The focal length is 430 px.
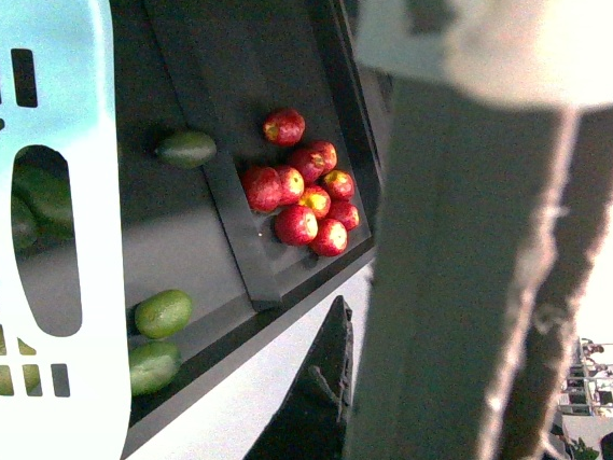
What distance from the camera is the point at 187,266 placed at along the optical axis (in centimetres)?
59.0

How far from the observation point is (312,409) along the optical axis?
0.230 ft

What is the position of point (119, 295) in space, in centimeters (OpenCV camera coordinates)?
(-8.5, 3.0, 19.5)

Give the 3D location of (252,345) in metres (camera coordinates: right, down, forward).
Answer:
(-0.076, 0.164, 0.614)

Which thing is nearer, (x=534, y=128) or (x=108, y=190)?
(x=534, y=128)

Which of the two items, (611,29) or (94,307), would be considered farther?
(94,307)

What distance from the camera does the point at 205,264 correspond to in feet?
2.041

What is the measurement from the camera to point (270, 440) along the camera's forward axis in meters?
0.065

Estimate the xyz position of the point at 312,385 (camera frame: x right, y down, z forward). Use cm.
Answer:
(0.1, 2.7, 7.5)

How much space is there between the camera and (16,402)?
8.45 inches

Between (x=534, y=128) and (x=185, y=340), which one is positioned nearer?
(x=534, y=128)

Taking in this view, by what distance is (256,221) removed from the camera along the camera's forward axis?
0.733 m

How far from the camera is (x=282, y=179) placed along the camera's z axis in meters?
0.744

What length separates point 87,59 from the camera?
17.2cm

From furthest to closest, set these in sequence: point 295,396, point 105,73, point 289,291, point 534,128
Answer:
1. point 289,291
2. point 105,73
3. point 295,396
4. point 534,128

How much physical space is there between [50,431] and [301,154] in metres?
0.668

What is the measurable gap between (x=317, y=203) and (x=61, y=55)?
65.4 centimetres

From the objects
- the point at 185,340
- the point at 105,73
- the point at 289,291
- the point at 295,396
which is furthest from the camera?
the point at 289,291

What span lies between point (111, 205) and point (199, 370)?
38.9 centimetres

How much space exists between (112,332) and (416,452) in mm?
181

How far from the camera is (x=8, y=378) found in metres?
0.213

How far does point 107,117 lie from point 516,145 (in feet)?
0.572

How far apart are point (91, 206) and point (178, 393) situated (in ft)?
1.143
